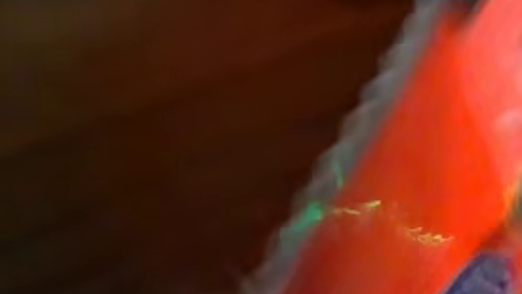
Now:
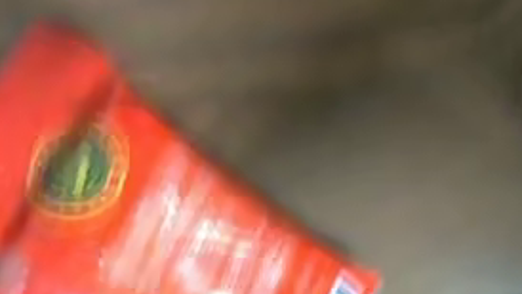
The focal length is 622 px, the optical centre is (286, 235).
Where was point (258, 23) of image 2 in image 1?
out of view
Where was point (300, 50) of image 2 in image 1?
out of view
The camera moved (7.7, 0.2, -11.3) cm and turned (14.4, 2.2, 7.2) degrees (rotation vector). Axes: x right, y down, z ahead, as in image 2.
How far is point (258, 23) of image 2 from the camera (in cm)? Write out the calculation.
Match in image 1: out of view, so can't triangulate
Depth ≈ 23.4 cm
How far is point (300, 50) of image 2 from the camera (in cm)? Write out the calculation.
Match in image 1: out of view, so can't triangulate
Depth ≈ 24.6 cm
